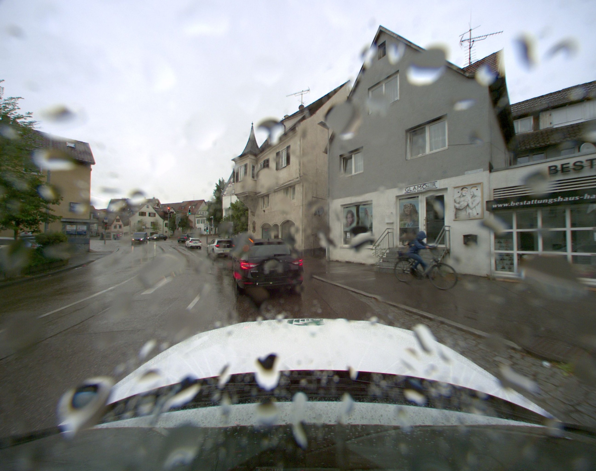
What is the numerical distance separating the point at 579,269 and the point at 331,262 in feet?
30.5

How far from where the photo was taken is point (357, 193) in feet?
39.3

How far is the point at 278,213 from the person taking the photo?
60.9 feet

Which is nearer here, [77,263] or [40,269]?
[40,269]

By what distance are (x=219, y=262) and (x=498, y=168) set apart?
1740cm

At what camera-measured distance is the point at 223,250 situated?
17.5 metres

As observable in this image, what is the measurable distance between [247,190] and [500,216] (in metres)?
17.9

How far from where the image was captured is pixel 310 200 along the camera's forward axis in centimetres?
1612

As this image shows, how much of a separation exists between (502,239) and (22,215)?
17.8 metres

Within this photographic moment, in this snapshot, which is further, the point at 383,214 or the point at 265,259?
the point at 383,214

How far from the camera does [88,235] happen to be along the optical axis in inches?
849

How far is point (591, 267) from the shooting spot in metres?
6.11

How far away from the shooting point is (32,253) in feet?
32.2

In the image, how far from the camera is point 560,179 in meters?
6.55

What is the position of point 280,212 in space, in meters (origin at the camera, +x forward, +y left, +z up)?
(18.35, 1.82, 1.78)

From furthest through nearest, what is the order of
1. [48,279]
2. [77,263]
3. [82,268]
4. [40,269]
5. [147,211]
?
[147,211], [77,263], [82,268], [40,269], [48,279]

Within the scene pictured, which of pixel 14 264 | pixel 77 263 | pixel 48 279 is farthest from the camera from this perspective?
pixel 77 263

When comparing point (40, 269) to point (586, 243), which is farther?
point (40, 269)

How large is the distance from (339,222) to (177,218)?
61429mm

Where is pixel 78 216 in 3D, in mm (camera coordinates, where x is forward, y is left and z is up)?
(21085, 21187, 1658)

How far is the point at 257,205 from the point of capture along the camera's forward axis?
863 inches

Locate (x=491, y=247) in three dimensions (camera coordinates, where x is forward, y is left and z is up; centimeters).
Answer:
(741, -627, -43)

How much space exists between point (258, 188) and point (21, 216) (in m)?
14.5
